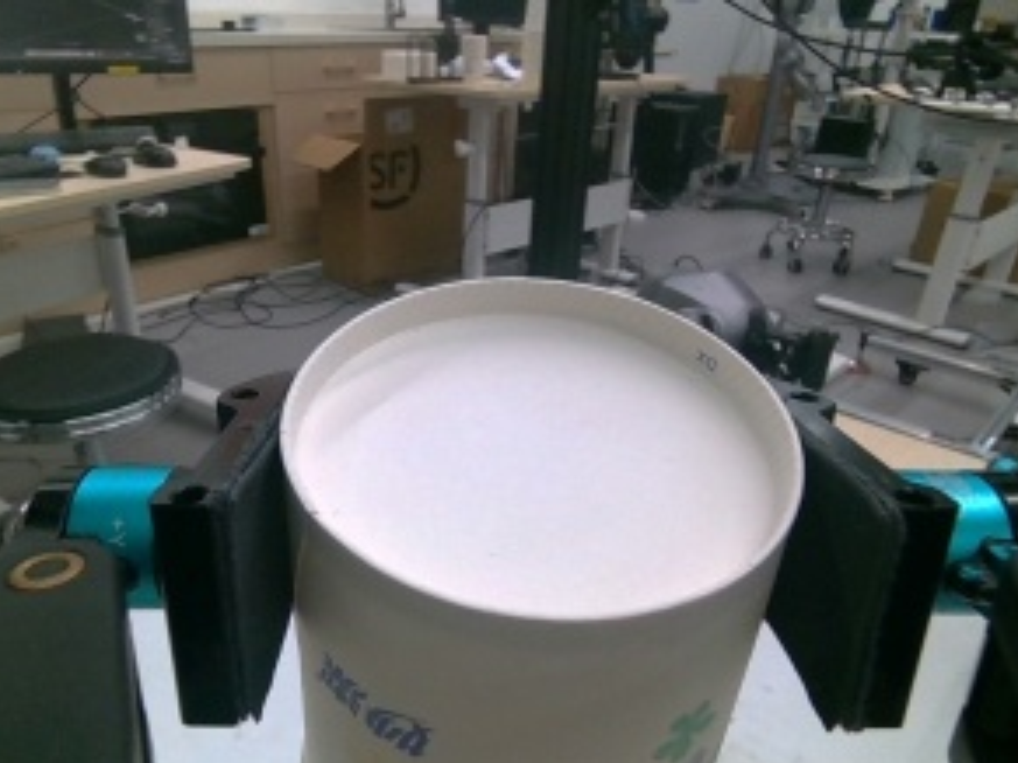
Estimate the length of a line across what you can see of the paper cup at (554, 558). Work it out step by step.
True span ~ 4.8 cm
Edge pixels: (299, 558), (774, 558)
Span in pixels = 774 - 299 = 475 px
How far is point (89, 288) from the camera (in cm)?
191.5
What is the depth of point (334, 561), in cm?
7.5
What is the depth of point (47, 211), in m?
1.303
